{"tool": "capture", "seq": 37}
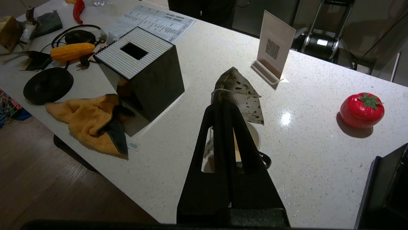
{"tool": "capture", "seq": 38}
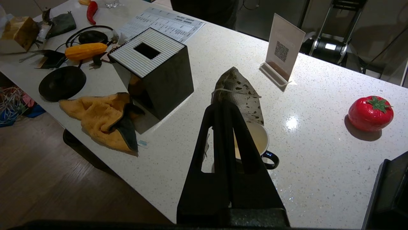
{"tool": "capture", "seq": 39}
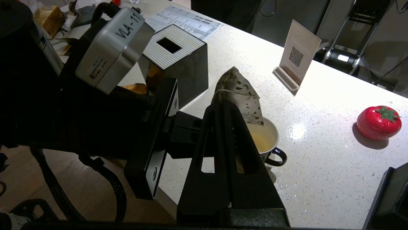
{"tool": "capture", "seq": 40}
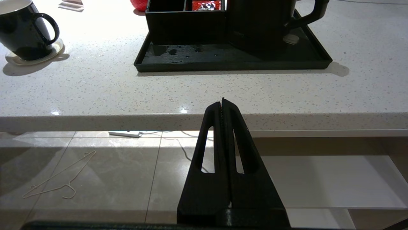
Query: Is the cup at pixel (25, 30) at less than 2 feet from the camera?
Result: Yes.
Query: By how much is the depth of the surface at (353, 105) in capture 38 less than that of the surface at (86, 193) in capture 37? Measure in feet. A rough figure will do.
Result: 3 feet.
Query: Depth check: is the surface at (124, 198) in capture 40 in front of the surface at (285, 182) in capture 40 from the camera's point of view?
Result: No.
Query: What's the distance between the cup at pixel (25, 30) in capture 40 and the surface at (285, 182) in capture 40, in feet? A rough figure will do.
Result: 2 feet.
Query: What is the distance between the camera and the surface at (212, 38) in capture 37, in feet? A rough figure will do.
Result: 2 feet.
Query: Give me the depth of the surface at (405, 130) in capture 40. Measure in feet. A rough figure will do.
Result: 1 foot.
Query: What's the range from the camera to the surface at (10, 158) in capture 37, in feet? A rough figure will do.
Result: 5 feet.
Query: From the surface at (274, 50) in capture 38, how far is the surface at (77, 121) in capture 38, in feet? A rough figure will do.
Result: 2 feet.
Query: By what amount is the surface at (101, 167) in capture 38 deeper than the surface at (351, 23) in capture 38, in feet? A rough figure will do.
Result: 1 foot.
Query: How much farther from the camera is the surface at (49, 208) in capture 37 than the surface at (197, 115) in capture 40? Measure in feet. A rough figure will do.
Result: 3 feet.
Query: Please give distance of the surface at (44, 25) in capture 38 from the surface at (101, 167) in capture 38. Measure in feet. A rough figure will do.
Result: 3 feet.
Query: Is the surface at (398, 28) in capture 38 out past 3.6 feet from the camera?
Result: Yes.
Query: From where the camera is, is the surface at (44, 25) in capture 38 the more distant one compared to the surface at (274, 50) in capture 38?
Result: Yes.
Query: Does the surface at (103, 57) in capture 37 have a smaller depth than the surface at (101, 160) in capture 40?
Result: Yes.
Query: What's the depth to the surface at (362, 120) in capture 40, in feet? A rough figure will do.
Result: 1 foot.
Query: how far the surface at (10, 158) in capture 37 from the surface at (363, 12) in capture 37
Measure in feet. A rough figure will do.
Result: 9 feet.
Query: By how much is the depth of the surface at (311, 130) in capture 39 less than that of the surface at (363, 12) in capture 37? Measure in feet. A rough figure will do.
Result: 3 feet.
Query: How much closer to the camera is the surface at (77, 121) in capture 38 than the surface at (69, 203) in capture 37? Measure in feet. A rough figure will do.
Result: 2 feet.
